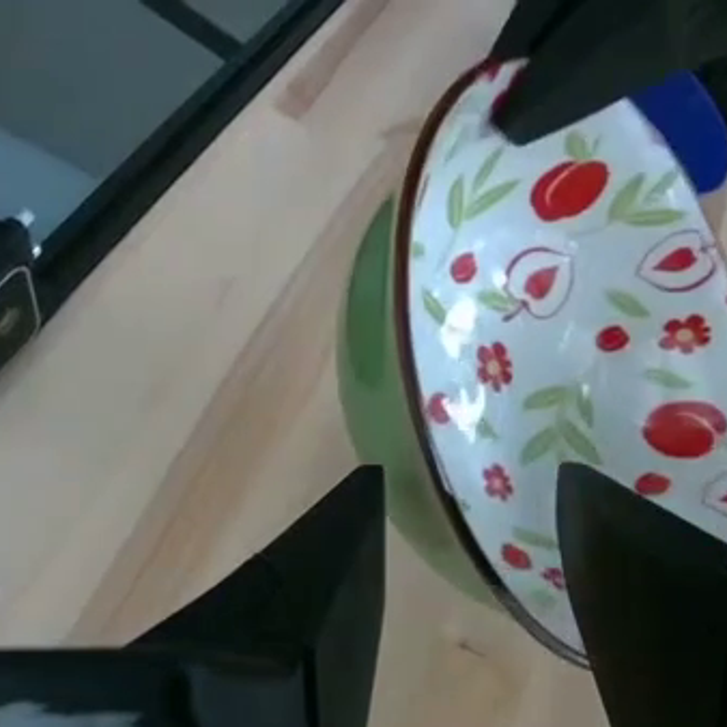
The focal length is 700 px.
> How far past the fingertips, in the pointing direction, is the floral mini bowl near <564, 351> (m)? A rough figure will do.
0.08 m forward.
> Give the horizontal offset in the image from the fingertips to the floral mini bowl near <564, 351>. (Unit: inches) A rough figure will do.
Something like 1 in right.
